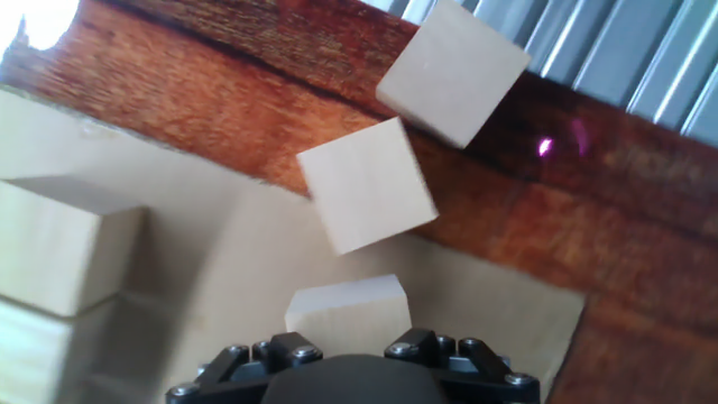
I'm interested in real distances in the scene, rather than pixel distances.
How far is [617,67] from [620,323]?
0.560 ft

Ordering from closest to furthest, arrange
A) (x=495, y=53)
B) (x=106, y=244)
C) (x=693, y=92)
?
1. (x=495, y=53)
2. (x=106, y=244)
3. (x=693, y=92)

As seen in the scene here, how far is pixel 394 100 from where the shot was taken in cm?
27.2

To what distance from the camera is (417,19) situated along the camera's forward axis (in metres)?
0.326

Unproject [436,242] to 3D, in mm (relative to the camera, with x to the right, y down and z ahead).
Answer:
(50, 31, 340)

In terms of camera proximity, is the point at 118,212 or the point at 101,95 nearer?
the point at 118,212

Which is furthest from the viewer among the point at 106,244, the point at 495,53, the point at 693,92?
the point at 693,92

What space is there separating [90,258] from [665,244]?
14.06 inches

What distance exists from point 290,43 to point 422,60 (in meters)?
0.102

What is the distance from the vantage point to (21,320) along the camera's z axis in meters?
0.280

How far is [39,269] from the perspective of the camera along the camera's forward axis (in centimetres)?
27.6

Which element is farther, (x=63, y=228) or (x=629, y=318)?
(x=629, y=318)

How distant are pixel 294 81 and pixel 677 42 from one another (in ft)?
0.811

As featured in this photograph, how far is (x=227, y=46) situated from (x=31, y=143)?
141 millimetres

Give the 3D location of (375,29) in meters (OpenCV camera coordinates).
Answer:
(0.008, -0.108, 0.326)

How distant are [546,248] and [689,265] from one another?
0.315 ft

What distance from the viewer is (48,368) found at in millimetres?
285

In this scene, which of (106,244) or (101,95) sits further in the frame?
(101,95)

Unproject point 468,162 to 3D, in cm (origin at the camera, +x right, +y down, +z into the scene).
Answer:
(7.0, -2.3, 33.5)

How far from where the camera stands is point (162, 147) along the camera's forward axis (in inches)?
13.03

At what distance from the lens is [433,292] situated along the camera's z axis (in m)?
0.341

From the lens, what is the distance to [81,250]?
275 millimetres

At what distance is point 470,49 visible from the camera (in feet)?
0.876
